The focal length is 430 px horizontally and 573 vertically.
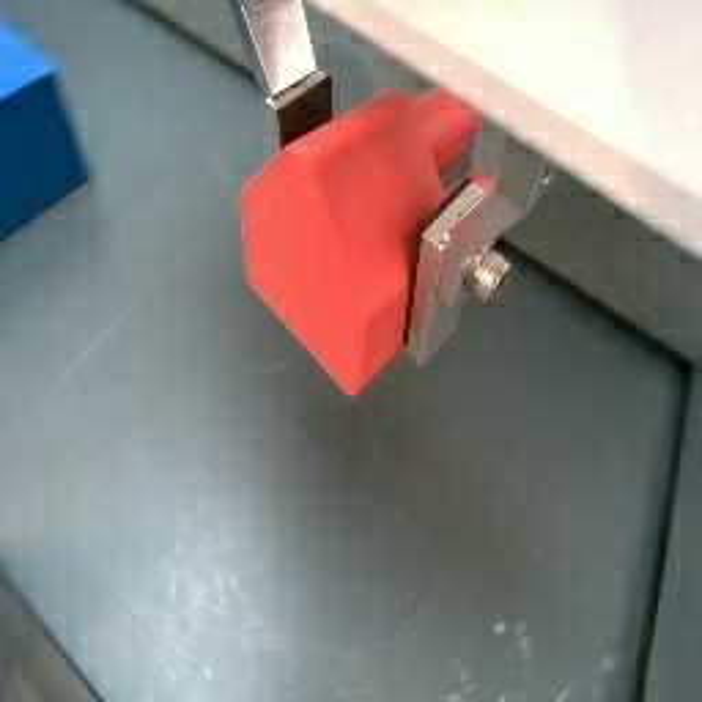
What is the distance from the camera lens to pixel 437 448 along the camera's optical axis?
7.81 inches

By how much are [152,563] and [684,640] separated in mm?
200

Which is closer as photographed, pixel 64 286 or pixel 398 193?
pixel 398 193

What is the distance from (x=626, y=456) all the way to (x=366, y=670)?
0.148 metres

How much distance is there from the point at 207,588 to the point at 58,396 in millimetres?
96

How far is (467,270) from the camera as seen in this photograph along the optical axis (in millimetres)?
113

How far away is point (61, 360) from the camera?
197 mm

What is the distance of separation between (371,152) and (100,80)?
0.272 m

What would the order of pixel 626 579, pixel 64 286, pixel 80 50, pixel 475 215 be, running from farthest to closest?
pixel 80 50 > pixel 64 286 > pixel 626 579 > pixel 475 215

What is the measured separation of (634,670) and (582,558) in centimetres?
3.3

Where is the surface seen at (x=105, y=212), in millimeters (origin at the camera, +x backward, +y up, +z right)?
(-242, 59, -135)

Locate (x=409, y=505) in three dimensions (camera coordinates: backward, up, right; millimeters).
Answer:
(-184, -50, 29)

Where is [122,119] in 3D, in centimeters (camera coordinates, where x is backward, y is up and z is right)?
(-28.1, 11.5, -14.6)

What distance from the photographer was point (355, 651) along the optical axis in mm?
157

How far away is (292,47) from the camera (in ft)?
0.449

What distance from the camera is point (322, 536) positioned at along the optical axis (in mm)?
175

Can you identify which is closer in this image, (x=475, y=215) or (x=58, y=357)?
(x=475, y=215)

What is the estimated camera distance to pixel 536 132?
67 millimetres

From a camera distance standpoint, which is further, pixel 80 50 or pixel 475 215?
pixel 80 50

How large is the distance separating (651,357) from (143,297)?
0.905 feet

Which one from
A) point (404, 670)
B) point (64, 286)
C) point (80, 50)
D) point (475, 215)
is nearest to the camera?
point (475, 215)

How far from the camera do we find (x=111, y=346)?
20.3 centimetres

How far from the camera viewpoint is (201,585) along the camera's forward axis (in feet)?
0.530
